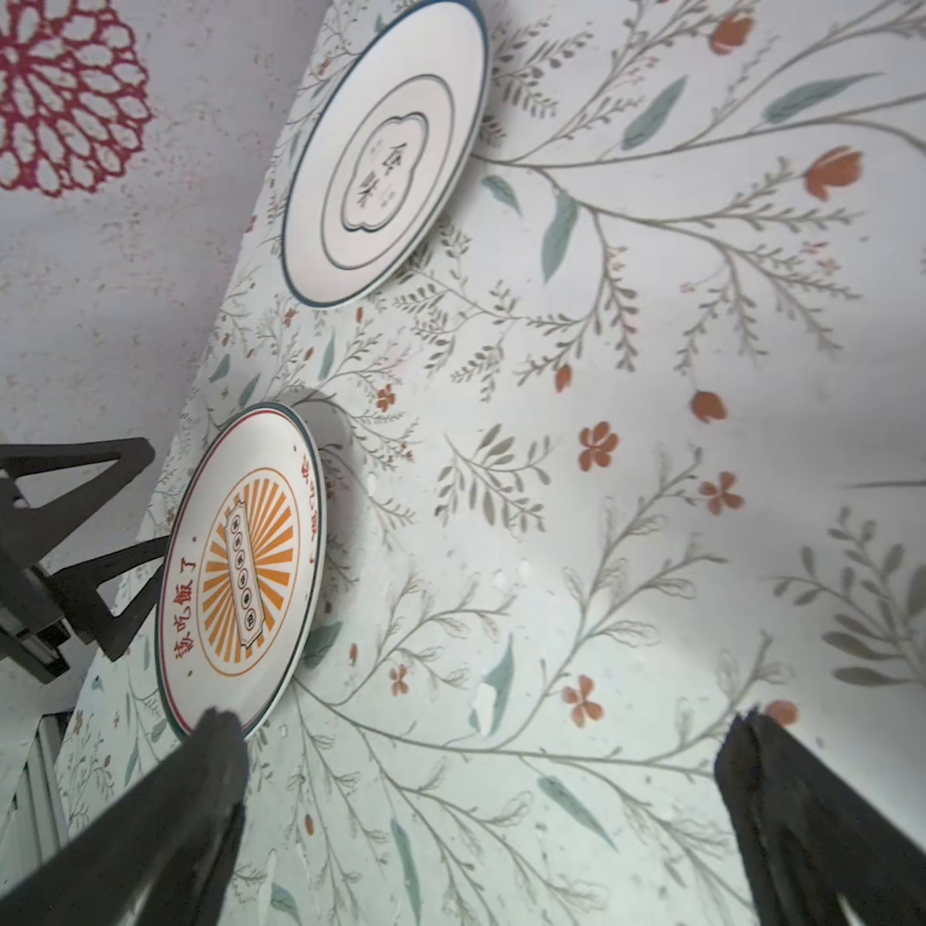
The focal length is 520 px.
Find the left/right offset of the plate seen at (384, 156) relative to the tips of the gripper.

left 69 mm

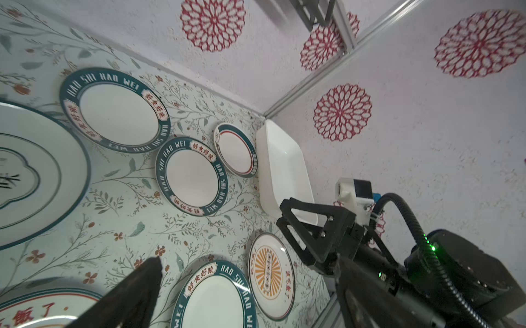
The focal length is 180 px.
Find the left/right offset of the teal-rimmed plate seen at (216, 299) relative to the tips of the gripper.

left 64 mm

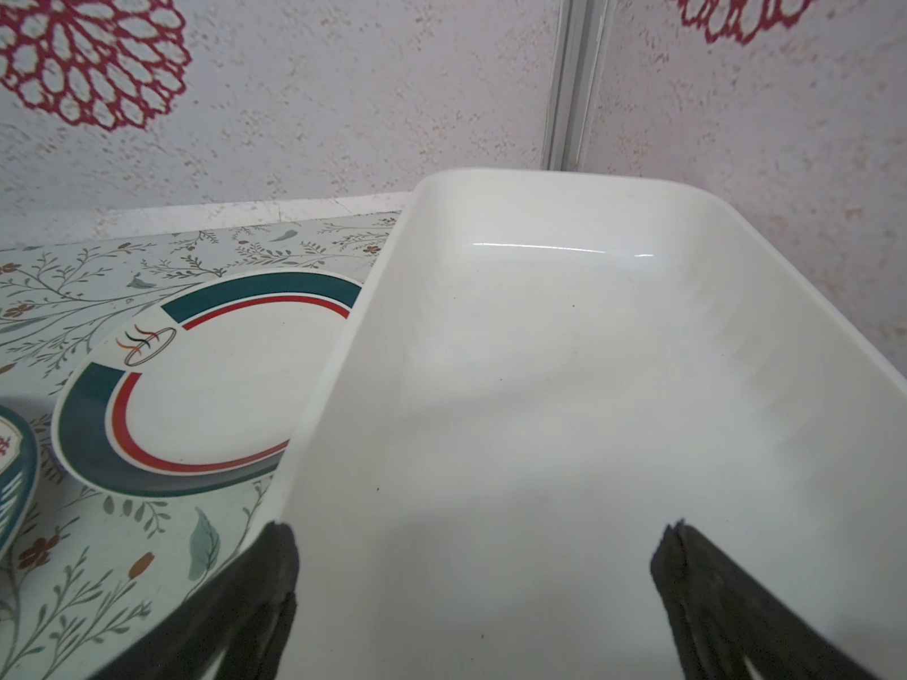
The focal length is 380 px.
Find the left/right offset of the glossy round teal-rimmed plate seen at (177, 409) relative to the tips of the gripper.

left 184 mm

